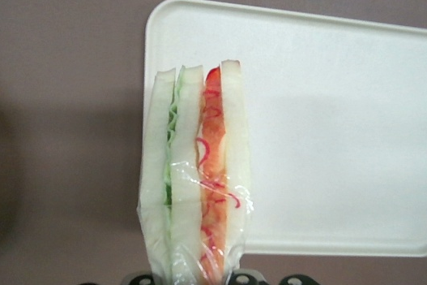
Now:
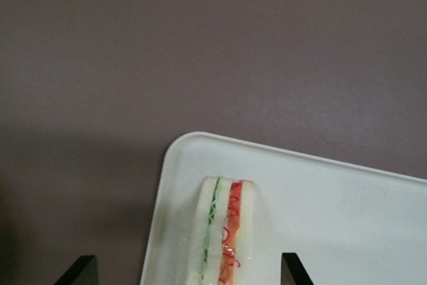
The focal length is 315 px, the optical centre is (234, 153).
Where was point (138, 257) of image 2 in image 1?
[137, 137]
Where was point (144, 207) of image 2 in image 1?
[134, 86]
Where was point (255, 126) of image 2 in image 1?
out of view
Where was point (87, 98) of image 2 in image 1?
out of view
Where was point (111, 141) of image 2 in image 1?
[87, 20]
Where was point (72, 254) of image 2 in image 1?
[72, 141]
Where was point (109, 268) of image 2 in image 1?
[110, 150]
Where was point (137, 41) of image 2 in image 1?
out of view
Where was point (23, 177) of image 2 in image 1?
[6, 68]
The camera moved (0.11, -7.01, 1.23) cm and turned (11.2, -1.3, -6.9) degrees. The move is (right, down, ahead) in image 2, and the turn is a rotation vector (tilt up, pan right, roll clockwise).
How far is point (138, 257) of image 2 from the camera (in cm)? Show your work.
Match in image 1: (137, 137)
Lens distortion: small
Without the rotation = (137, 137) rotated by (-11.2, 1.3, 6.9) degrees = (143, 187)
Shift in y = 187 - 257 = -70 px
Pixels from centre = 187 - 153 = 34 px
Depth = (focal length * move down - pixels from centre * move ahead) / shift = (315 * (-7.01) - 34 * 1.23) / (-70) = (-2208.15 - 41.82) / (-70) = -2249.97 / (-70) = 32.1 cm
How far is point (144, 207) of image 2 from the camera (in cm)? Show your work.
Match in image 1: (134, 86)
Lens distortion: small
Without the rotation = (134, 86) rotated by (-11.2, 1.3, 6.9) degrees = (149, 138)
Shift in y = 138 - 207 = -69 px
Pixels from centre = 138 - 153 = -15 px
Depth = (focal length * move down - pixels from centre * move ahead) / shift = (315 * (-7.01) - (-15) * 1.23) / (-69) = (-2208.15 - (-18.45)) / (-69) = -2189.7 / (-69) = 31.7 cm
